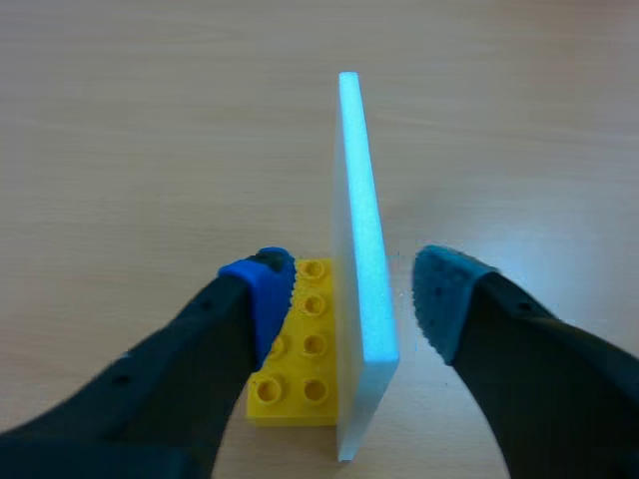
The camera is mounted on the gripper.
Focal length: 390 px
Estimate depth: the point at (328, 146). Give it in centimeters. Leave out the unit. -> 22.3
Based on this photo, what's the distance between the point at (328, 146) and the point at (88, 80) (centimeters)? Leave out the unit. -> 16.2
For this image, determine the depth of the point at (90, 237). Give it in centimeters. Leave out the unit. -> 18.7
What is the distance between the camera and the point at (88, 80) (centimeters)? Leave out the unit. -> 24.7
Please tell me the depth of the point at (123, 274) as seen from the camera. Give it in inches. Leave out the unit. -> 7.0
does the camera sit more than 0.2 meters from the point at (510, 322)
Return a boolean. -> False
